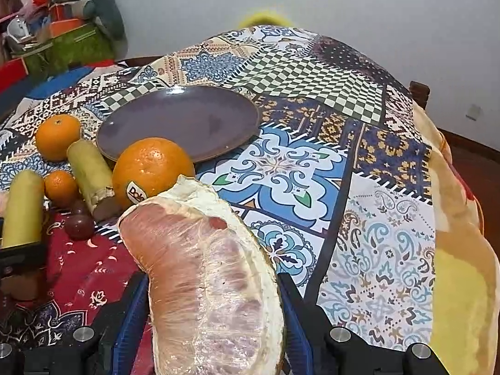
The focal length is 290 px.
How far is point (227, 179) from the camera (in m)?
0.258
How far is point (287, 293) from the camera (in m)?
0.100
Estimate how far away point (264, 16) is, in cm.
119.6
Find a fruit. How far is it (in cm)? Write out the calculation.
Location: (151, 163)
Endpoints: (112, 183), (184, 151)
Size in the image = √((184 − 112)² + (183 − 151)²) = 79 px
Actual size ≈ 6.0 cm
Depth = focal length × actual size / size in the image = 290 × 6.0 / 79 = 22.0 cm
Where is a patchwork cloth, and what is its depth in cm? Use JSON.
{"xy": [349, 193], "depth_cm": 23.4}
